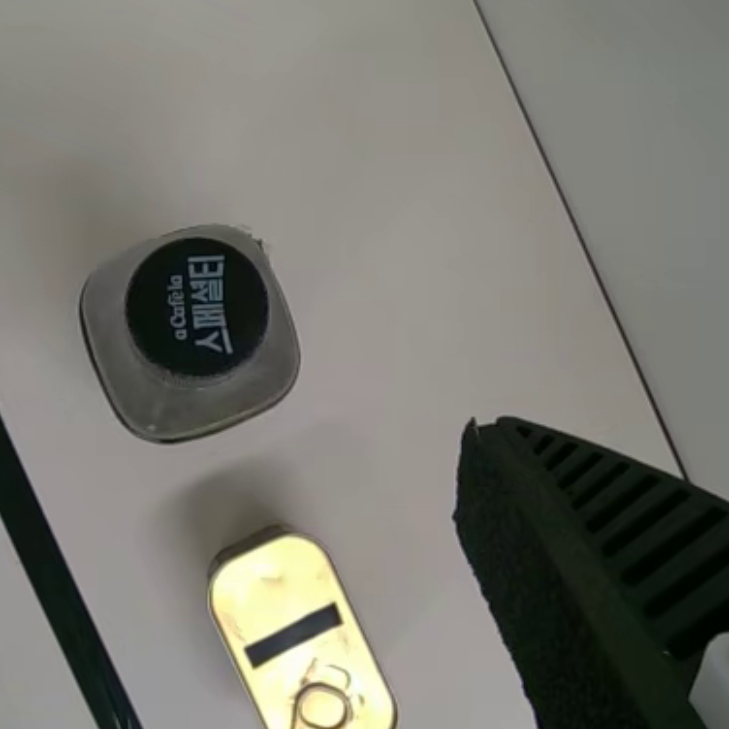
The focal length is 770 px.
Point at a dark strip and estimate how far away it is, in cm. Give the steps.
Location: (326, 617)
Endpoints: (248, 658), (338, 612)
Apparent size = sqrt((338 - 248)^2 + (658 - 612)^2) = 101 px
Real size ≈ 4.2 cm
Depth = focal length * real size / apparent size = 770 * 4.2 / 101 = 32.0 cm
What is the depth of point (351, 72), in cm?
38.5
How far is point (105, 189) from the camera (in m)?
0.367
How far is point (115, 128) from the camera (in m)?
0.369
